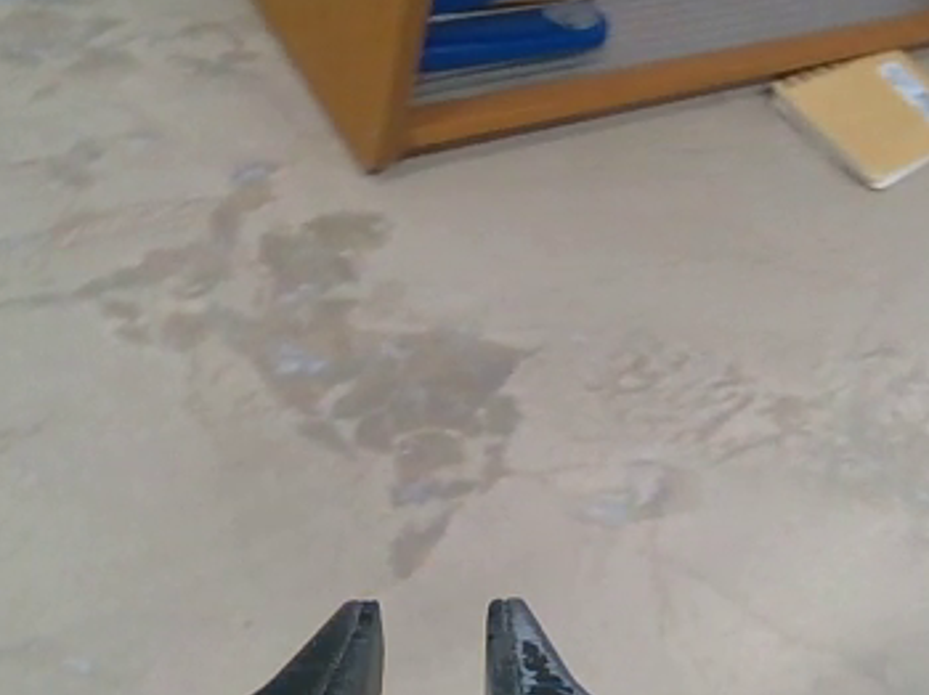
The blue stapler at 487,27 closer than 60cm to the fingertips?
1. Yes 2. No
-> 1
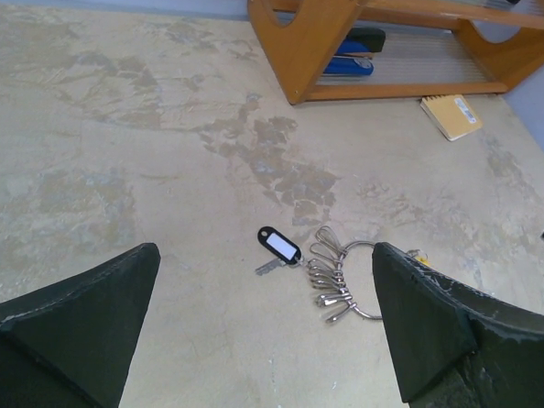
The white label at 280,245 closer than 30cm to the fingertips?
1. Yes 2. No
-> 1
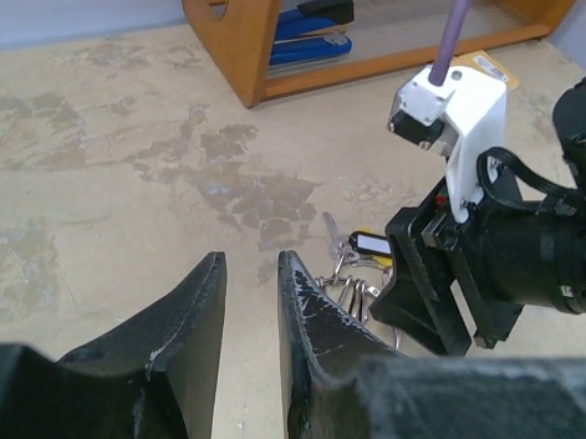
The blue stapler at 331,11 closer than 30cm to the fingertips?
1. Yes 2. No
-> 2
